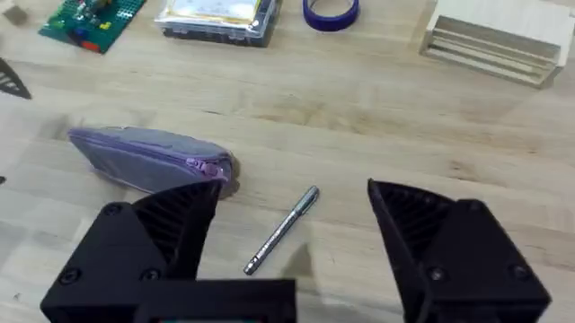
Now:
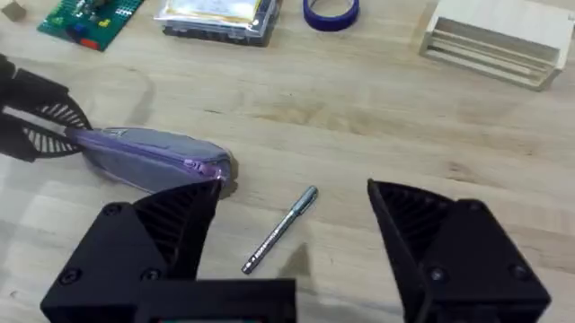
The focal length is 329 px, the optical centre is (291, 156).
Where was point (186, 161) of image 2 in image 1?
[188, 161]
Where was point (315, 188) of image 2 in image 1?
[317, 189]
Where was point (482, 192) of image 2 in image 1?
[483, 191]
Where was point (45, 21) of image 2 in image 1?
[46, 25]
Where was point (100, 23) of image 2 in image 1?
[101, 26]
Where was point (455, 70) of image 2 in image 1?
[456, 68]
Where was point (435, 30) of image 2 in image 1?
[435, 28]
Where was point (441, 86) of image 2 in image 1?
[442, 85]
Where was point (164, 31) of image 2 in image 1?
[165, 33]
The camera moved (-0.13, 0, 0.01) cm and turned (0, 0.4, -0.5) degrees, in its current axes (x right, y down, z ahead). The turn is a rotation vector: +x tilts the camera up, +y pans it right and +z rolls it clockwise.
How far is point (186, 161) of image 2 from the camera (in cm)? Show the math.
Same point in image 1: (188, 161)
Lens distortion: small
Without the rotation = (188, 161) rotated by (0, -0.4, 0.5) degrees = (185, 160)
Parallax in x = 185 - 186 = -1 px, too small to triangulate
Estimated depth ≈ 38.4 cm
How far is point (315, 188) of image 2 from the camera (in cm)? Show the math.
Same point in image 1: (317, 189)
Lens distortion: small
Without the rotation = (317, 189) rotated by (0, -0.4, 0.5) degrees = (314, 189)
Parallax in x = 314 - 315 = -1 px, too small to triangulate
Estimated depth ≈ 44.1 cm
